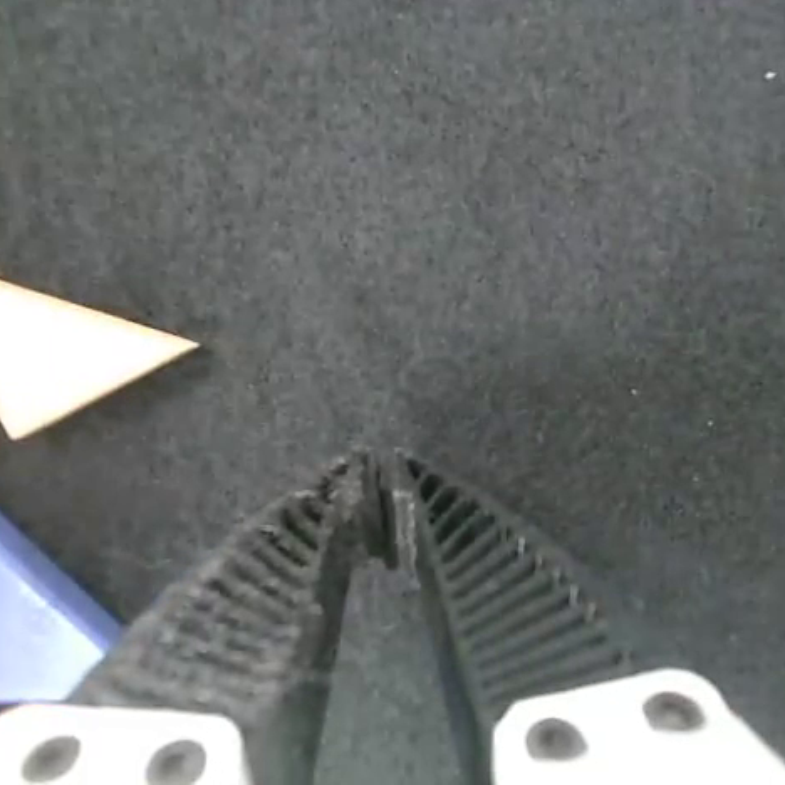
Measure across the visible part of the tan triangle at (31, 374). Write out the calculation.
Actual size ≈ 2.6 cm
Edges: (11, 439), (56, 297)
Apparent size = √((56 - 11)² + (439 - 297)²) = 149 px
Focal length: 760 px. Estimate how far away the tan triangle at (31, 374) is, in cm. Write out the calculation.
Depth = focal length × actual size / apparent size = 760 × 2.6 / 149 = 13.3 cm
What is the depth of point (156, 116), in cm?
13.6
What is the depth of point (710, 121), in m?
0.135
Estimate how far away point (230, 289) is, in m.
0.137
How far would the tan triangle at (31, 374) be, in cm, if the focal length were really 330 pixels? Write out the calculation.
Depth = focal length × actual size / apparent size = 330 × 2.6 / 149 = 5.8 cm
